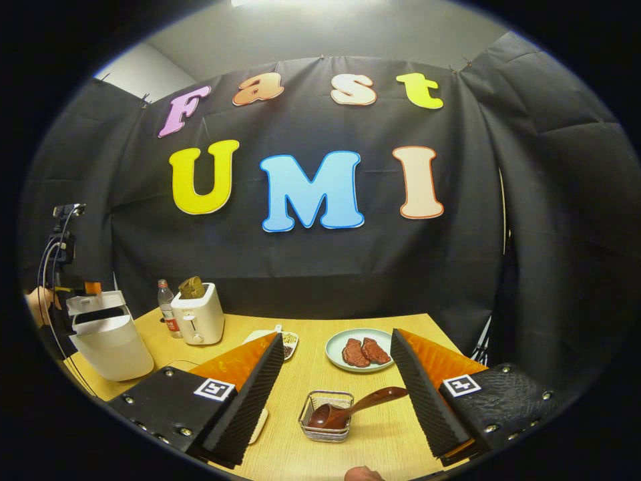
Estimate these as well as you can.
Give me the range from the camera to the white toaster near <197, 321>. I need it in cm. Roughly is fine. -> about 52 cm
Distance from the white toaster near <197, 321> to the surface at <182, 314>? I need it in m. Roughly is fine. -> about 0.05 m
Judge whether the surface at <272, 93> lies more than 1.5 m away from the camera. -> no
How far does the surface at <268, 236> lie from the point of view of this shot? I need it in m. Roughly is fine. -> about 0.75 m
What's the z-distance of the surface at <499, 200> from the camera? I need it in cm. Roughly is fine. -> about 62 cm
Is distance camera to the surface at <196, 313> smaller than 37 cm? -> no
